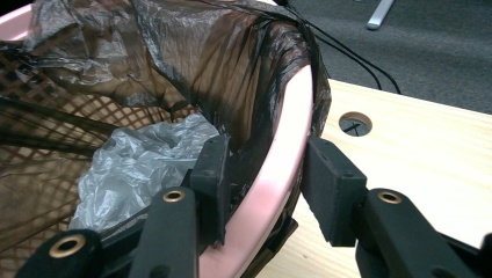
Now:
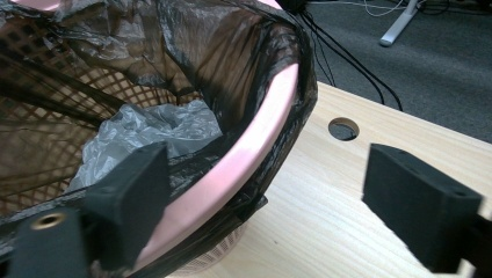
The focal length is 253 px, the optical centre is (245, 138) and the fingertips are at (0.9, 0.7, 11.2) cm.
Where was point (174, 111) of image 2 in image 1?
[171, 129]
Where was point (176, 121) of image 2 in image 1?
[175, 139]
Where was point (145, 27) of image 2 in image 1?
[126, 44]
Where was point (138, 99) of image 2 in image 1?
[129, 120]
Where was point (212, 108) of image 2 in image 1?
[214, 122]
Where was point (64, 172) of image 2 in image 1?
[61, 211]
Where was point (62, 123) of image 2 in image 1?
[50, 160]
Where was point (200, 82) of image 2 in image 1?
[196, 97]
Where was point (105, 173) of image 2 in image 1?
[106, 208]
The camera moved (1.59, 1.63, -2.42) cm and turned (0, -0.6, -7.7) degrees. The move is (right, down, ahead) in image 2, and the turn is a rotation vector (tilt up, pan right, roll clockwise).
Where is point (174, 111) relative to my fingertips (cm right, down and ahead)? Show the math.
Match in image 1: (171, 129)
Lens distortion: small
Corrected for the turn = (171, 129) rotated by (0, 0.6, 7.7) degrees = (176, 119)
Shift in y = 119 - 111 = 8 px, too small to triangulate
Depth by eye ~ 26.7 cm
Right of the camera = (x - centre x) * depth / focal length = (174 - 245) * 26.7 / 253 = -7.5 cm
Down from the camera = (y - centre y) * depth / focal length = (111 - 138) * 26.7 / 253 = -2.8 cm
Offset = (right, down, depth) - fingertips = (-7.5, -2.8, 26.7) - (0.9, 0.7, 11.2) = (-8.4, -3.5, 15.5) cm
If I closed now, would that point be between the fingertips? no
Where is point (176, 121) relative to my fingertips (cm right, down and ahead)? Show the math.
Match in image 1: (175, 139)
Lens distortion: small
Corrected for the turn = (175, 139) rotated by (0, 0.6, 7.7) degrees = (178, 130)
Shift in y = 130 - 121 = 9 px, too small to triangulate
Depth by eye ~ 26.3 cm
Right of the camera = (x - centre x) * depth / focal length = (176 - 245) * 26.3 / 253 = -7.2 cm
Down from the camera = (y - centre y) * depth / focal length = (121 - 138) * 26.3 / 253 = -1.8 cm
Offset = (right, down, depth) - fingertips = (-7.2, -1.8, 26.3) - (0.9, 0.7, 11.2) = (-8.1, -2.5, 15.1) cm
If I closed now, would that point be between the fingertips? no
